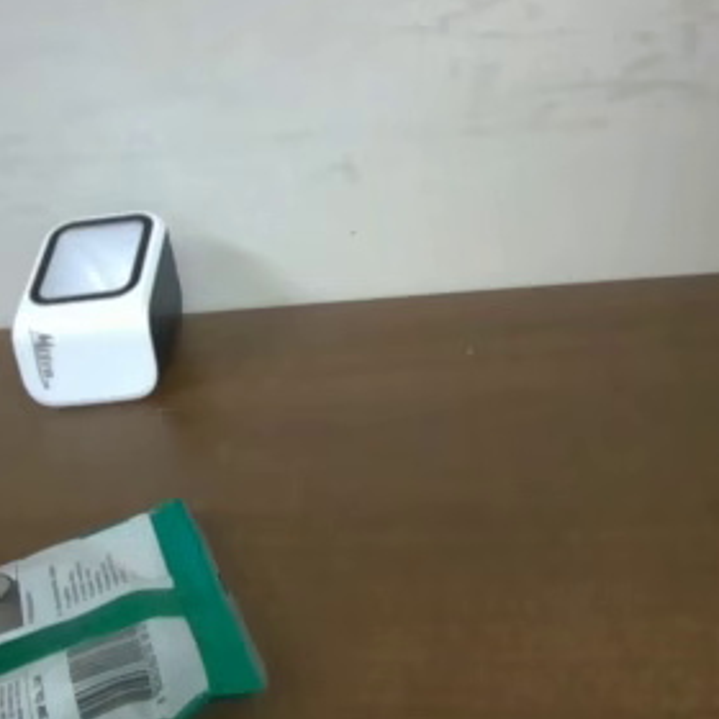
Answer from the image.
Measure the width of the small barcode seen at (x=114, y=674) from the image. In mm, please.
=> about 30 mm
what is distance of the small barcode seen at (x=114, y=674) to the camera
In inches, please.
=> about 12.2 in
